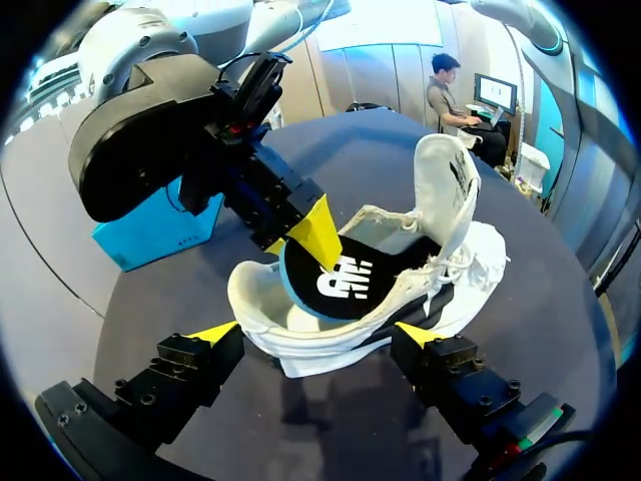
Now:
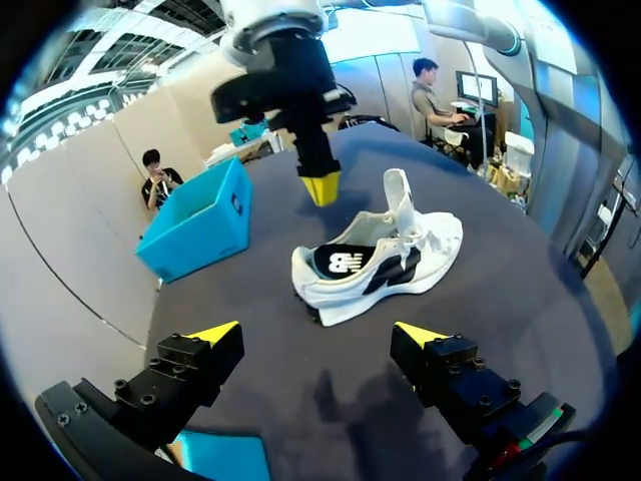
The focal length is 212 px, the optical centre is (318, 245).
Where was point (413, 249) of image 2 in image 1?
[446, 285]
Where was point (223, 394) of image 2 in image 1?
hidden
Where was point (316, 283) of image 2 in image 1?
[270, 332]
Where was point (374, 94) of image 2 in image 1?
[386, 85]
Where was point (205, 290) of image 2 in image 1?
[158, 288]
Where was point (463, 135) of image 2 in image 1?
[476, 139]
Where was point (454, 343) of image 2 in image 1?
on the gripper
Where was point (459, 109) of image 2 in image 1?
[473, 112]
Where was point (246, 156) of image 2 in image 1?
hidden
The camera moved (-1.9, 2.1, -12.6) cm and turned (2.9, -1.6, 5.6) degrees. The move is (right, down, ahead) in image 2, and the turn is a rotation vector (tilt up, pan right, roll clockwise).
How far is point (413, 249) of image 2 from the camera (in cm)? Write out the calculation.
Same point in image 1: (446, 285)
Lens distortion: too large to triangulate
Depth by eye ≈ 26.8 cm
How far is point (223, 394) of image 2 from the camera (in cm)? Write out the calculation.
Same point in image 1: hidden, so can't triangulate
Depth by eye ≈ 25.7 cm
